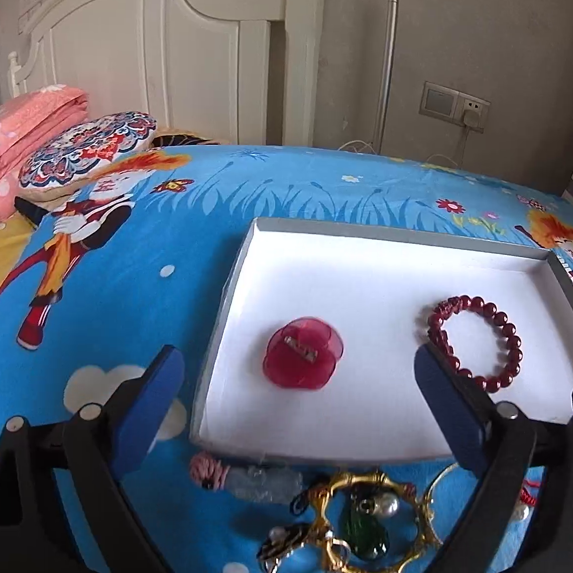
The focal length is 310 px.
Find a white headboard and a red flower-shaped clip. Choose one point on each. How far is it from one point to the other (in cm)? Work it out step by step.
White headboard: pixel (161, 47), depth ≈ 63.7 cm
Red flower-shaped clip: pixel (302, 353), depth ≈ 15.5 cm
Gap in the image plane ≈ 76.4 cm
Depth gap = 63.7 - 15.5 = 48.2 cm
Straight-line distance = √(gap in the image plane² + depth gap²) = √(76.4² + 48.2²) = 90.3 cm
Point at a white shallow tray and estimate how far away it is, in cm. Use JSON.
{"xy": [350, 415], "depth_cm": 15.2}
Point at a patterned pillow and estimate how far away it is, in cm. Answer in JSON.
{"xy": [91, 147], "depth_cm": 47.8}
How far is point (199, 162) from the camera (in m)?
0.36
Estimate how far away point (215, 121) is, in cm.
75.9
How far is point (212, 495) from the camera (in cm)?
11.6
